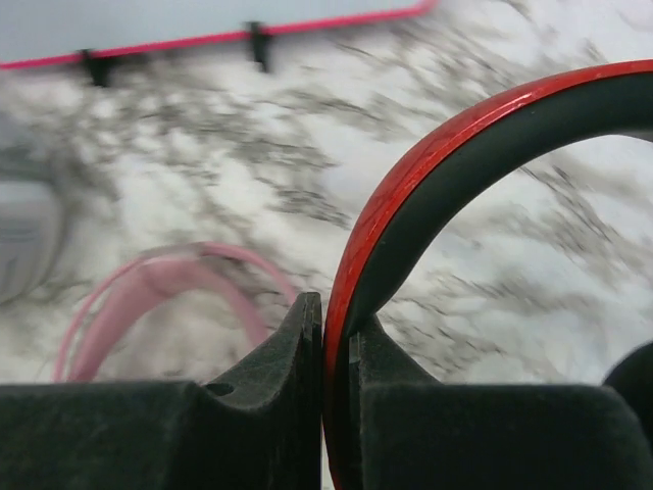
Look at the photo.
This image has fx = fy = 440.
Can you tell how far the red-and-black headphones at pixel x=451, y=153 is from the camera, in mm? 99 millimeters
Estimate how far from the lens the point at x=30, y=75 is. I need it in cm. 44.2 centimeters
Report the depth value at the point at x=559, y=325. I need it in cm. 32.4 centimeters
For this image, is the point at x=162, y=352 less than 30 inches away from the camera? yes
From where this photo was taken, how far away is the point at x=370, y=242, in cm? 10.4 centimeters
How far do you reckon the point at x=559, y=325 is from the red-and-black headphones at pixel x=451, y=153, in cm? 28.1 centimeters
